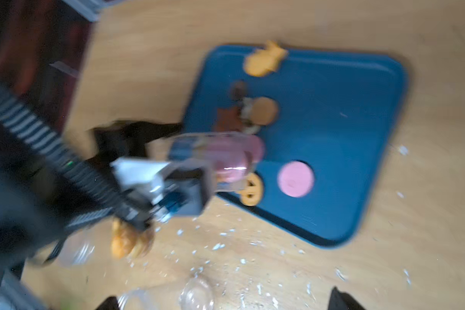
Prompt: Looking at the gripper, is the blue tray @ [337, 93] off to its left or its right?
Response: right

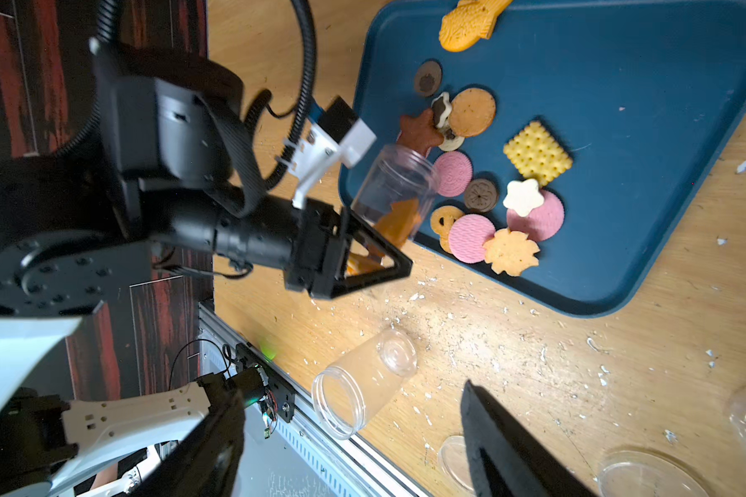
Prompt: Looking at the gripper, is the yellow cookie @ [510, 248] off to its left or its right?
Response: right

